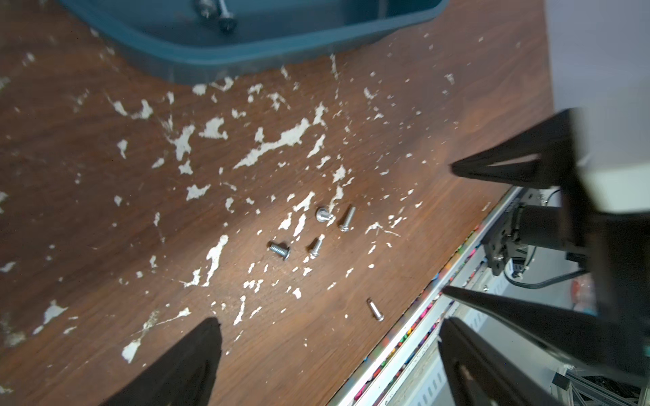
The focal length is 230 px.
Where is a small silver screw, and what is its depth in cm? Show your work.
Pixel: (344, 227)
Opposite edges: (342, 231), (355, 208)
Span in the image = √((355 − 342)² + (231 − 208)²) = 26 px
Physical span ≈ 2.4 cm
Depth = focal length × physical span / span in the image = 230 × 2.4 / 26 = 21.2 cm
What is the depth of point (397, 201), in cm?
24.8
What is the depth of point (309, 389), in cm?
20.4
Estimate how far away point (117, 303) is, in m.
0.133
